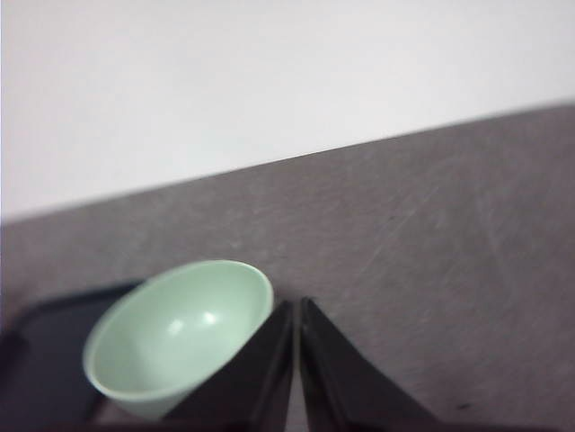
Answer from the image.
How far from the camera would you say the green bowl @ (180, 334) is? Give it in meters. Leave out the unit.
0.338

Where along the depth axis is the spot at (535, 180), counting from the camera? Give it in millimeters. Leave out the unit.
474

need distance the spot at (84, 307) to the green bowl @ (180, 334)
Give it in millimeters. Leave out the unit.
143

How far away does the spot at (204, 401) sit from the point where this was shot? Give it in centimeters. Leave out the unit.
7.2

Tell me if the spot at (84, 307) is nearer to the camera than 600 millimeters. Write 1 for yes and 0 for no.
1

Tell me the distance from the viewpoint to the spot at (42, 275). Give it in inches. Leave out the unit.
19.8

